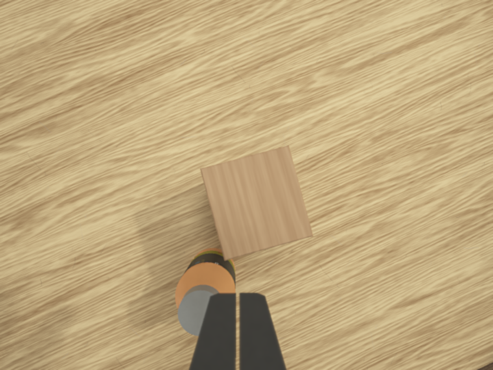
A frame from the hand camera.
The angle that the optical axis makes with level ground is 87 degrees.
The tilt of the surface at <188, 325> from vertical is 90 degrees.
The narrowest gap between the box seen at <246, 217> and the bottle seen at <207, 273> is 1.8cm.
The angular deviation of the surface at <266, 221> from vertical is 90 degrees.
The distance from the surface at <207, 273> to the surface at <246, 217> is 7.0cm.
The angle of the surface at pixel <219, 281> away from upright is 24 degrees.
